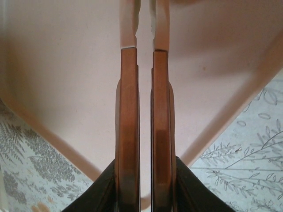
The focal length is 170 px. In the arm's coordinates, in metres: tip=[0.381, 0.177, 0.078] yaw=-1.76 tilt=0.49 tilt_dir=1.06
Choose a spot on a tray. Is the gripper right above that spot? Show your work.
Tray: pixel (66, 66)
Spot straight below the gripper: (178, 123)
Offset right in the picture ≈ -0.124 m
Offset up in the picture ≈ 0.047 m
Picture right, in the arm's axes = (cos(yaw), sin(yaw)) = (cos(-1.76), sin(-1.76)) = (-0.188, -0.982)
Picture up, in the arm's axes = (-sin(yaw), cos(yaw)) = (0.982, -0.188)
Move = offset right × picture right + offset up × picture up = -0.124 × (-0.188, -0.982) + 0.047 × (0.982, -0.188) = (0.069, 0.113) m
Target = tip + move = (0.381, 0.177) + (0.069, 0.113) = (0.450, 0.290) m
Length of the move = √(0.069² + 0.113²) = 0.132 m
Lined up (within 0.02 m)? 0.132 ≥ 0.02, so no
